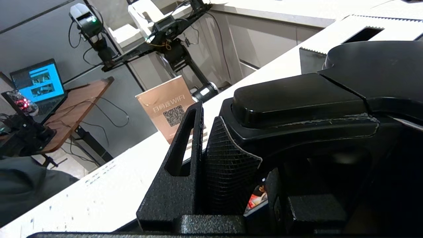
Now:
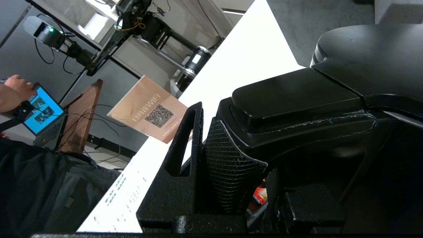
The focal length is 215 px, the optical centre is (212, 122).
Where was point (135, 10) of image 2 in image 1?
[169, 32]
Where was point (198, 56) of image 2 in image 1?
[207, 90]
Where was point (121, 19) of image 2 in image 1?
[153, 35]
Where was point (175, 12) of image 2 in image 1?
[198, 49]
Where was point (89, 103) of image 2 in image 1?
[93, 94]
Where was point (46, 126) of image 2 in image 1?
[39, 101]
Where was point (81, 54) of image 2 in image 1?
[105, 50]
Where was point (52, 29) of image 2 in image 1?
[94, 20]
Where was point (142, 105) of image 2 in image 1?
[167, 100]
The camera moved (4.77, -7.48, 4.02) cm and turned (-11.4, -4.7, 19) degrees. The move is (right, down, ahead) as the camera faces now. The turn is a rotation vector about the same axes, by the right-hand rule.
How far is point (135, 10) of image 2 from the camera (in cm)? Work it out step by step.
In image 1: (169, 32)
Lens distortion: small
Without the rotation = (169, 32) rotated by (11.4, 4.7, -19) degrees = (147, -2)
Disparity in x = 147 − 135 = 12 px
Pixels from centre = 147 − 212 = -65 px
Depth = (focal length × move right − pixels from centre × move ahead) / disparity = (215 × 4.77 − (-65) × 4.02) / 12 = (1025.55 − (-261.3)) / 12 = 1286.85 / 12 = 107.2 cm
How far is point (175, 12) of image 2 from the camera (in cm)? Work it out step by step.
In image 1: (198, 49)
Lens distortion: small
Without the rotation = (198, 49) rotated by (11.4, 4.7, -19) degrees = (183, 5)
Disparity in x = 183 − 175 = 8 px, too small to triangulate
Estimated depth ≈ 166.0 cm
